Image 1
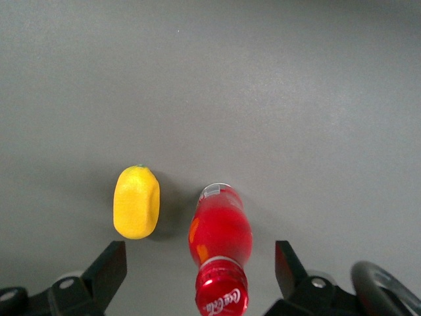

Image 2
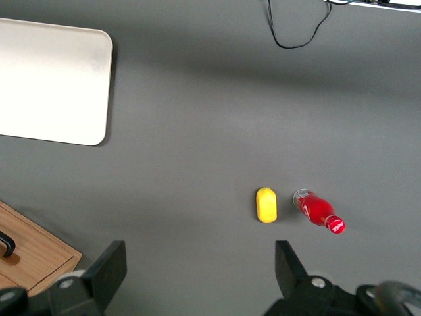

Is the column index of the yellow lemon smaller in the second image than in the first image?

no

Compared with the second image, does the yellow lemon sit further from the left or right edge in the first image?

right

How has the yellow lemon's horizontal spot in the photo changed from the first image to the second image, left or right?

right

